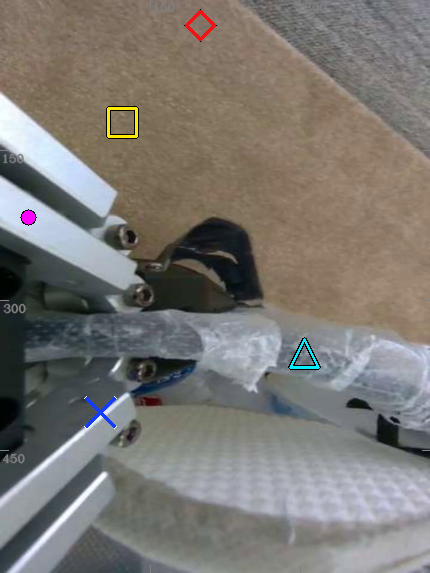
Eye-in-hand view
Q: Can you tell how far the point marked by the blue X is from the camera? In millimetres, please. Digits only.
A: 80
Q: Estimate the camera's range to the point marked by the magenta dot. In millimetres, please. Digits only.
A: 63
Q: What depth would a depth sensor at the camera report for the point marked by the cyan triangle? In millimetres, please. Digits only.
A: 105
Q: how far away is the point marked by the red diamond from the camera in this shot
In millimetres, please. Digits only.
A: 418
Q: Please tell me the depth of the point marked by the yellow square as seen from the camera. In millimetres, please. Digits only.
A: 423
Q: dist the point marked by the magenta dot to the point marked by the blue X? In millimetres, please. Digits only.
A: 53
